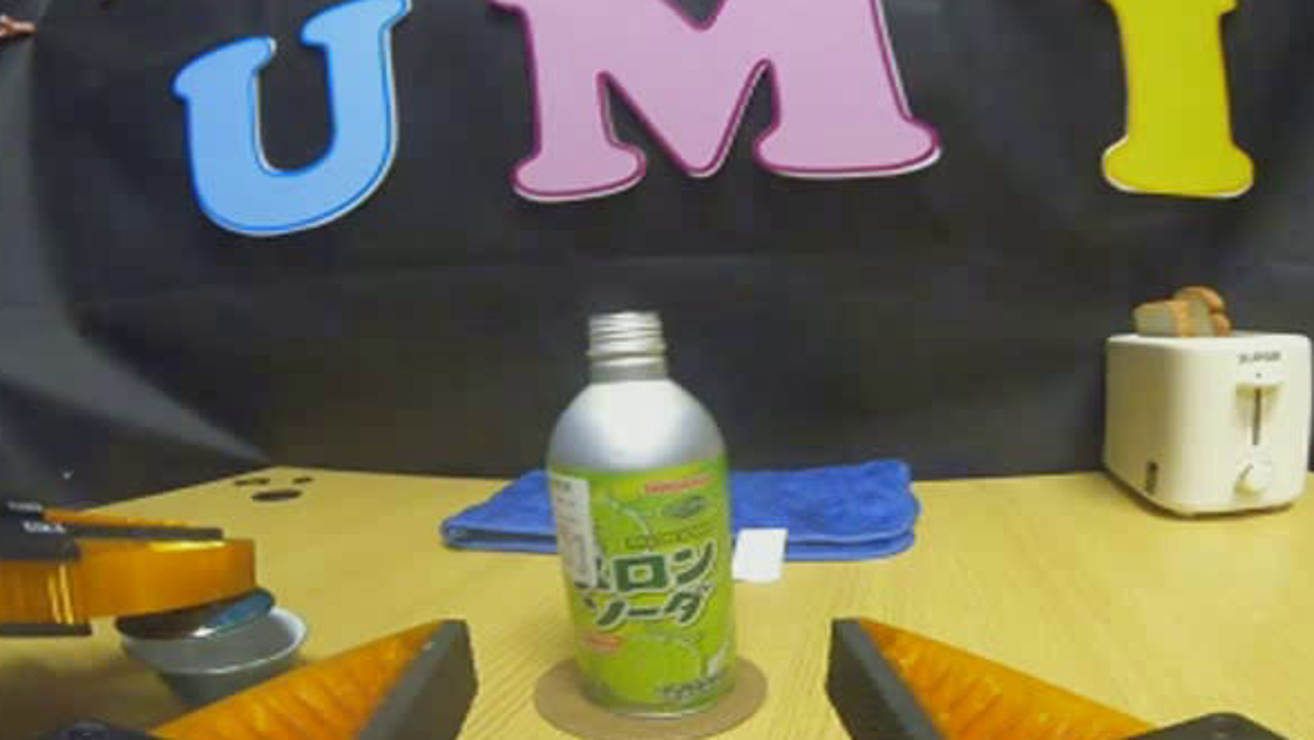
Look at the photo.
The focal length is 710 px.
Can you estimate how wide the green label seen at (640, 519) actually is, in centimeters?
5.8
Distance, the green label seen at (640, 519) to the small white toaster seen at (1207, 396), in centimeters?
37.7
